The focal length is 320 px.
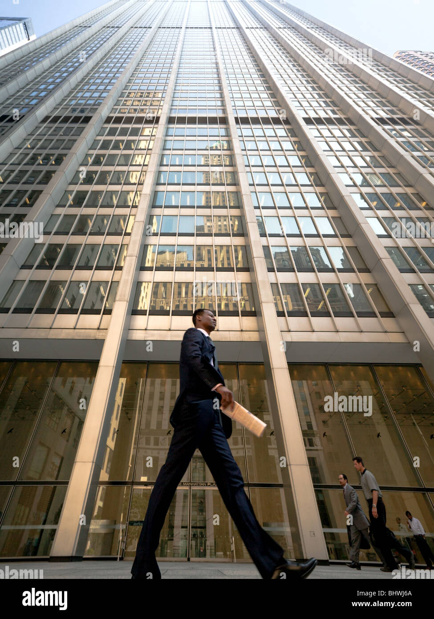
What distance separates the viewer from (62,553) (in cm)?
799

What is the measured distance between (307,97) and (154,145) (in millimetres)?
17983

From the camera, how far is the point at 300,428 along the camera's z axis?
1029 cm

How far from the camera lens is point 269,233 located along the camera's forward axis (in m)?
17.5

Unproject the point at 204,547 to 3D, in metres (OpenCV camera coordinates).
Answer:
(-0.42, 7.65, 10.30)

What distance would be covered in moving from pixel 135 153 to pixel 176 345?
643 inches

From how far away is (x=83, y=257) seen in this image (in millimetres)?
16297

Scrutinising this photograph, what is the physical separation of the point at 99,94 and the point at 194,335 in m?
35.8

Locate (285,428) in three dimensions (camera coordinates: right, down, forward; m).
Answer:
(2.26, 3.88, 10.48)

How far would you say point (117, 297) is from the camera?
1370 centimetres

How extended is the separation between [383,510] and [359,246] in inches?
514

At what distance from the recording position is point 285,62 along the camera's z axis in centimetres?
4000

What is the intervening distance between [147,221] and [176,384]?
9.27 metres

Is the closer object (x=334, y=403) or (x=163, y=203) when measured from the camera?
(x=334, y=403)

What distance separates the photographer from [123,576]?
3.58 metres

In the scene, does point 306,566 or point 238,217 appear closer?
point 306,566

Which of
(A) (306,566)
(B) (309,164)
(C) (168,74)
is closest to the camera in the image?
(A) (306,566)

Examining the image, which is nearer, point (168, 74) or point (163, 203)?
point (163, 203)

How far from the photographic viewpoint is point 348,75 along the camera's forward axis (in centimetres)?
3512

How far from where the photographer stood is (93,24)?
178ft

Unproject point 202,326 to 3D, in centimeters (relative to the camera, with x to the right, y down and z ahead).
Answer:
(-20, 24, 441)

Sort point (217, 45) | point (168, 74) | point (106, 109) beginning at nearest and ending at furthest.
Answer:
point (106, 109) → point (168, 74) → point (217, 45)

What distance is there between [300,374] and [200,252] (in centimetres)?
793
